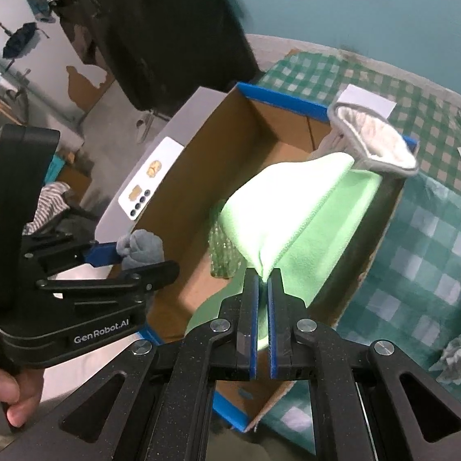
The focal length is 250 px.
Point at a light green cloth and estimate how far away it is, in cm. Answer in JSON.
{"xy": [295, 218], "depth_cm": 12.7}
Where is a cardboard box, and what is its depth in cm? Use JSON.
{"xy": [258, 128], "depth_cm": 36.8}
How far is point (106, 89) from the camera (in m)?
2.21
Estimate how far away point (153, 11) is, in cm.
61.2
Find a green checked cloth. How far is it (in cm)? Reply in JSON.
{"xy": [437, 246], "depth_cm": 25.6}
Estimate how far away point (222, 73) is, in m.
1.05
